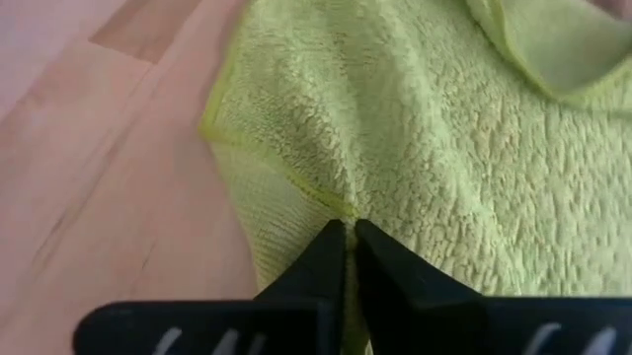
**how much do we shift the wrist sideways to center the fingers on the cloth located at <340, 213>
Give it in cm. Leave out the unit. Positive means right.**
-0.3

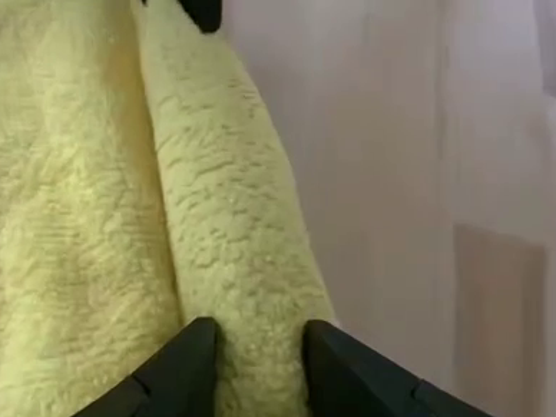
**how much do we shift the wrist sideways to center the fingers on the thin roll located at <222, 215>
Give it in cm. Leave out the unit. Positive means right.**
-1.1

